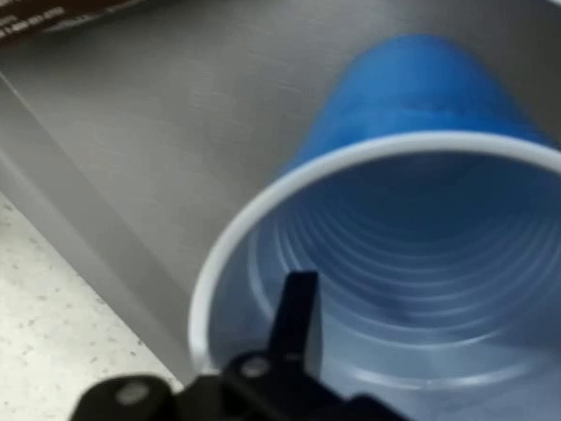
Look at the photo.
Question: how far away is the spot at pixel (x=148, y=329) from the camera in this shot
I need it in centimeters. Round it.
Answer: Approximately 28 centimeters

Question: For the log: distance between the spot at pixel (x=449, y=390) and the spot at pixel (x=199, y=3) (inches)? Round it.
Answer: Approximately 6 inches

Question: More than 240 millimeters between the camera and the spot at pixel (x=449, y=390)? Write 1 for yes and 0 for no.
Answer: 0

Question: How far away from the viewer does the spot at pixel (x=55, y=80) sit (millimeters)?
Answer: Approximately 246 millimeters

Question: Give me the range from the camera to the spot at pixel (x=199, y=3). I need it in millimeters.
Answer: Approximately 224 millimeters

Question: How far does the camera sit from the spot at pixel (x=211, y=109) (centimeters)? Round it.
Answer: Approximately 24 centimeters

